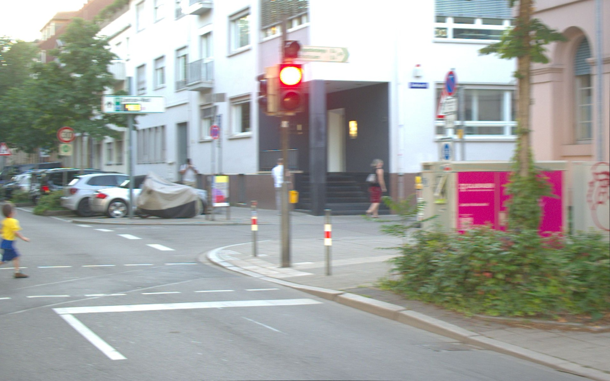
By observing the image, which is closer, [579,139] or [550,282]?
[550,282]

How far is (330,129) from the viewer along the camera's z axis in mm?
32487

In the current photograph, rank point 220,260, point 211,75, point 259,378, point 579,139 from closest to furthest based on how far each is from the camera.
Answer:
1. point 259,378
2. point 220,260
3. point 579,139
4. point 211,75

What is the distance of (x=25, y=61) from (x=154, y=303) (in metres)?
61.4

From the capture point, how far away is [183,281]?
50.9 feet

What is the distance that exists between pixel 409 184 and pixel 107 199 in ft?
30.8

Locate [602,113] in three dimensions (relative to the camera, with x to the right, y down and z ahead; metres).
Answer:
(5.76, -1.40, 20.95)

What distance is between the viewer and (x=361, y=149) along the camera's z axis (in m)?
36.2

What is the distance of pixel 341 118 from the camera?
38.0m

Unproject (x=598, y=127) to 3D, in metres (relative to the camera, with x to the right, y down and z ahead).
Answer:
(5.71, -1.13, 21.05)

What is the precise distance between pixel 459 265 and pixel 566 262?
1209 mm

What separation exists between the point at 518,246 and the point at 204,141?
34.8 m

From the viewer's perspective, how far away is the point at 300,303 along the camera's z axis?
13.1 metres

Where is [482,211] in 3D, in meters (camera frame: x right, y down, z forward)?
(2.25, 0.31, 13.67)

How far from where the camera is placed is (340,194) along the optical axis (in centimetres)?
3512

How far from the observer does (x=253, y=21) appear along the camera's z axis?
40.1 meters

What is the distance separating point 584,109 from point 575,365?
12.7 m

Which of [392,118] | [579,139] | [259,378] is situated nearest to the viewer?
[259,378]

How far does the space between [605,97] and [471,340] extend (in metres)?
10.6

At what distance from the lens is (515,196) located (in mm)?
13821

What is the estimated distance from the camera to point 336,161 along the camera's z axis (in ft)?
125

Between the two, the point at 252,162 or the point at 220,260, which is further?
the point at 252,162
